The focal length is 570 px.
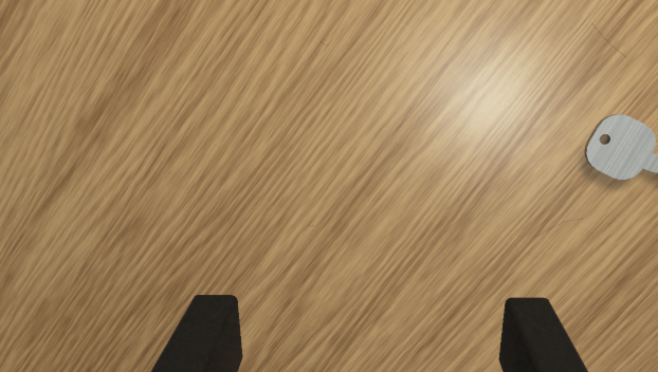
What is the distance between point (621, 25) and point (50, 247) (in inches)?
10.31

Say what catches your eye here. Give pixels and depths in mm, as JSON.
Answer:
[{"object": "key", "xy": [631, 151], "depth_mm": 209}]

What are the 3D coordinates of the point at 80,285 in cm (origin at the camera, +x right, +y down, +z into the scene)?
(-11.5, 4.7, 27.3)

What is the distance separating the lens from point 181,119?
24.8 cm

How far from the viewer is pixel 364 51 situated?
22.7 centimetres

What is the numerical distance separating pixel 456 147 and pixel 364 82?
4.5cm

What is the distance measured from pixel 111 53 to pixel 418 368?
0.620ft

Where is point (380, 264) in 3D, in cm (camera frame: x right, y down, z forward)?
(2.2, 3.4, 24.1)

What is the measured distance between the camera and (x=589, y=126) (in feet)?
0.70

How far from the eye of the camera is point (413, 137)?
9.02 inches

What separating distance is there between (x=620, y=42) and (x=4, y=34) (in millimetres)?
252

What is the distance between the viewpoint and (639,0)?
0.20m

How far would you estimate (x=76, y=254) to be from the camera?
0.887 feet

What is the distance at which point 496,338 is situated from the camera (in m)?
0.24

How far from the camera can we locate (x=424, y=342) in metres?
0.24
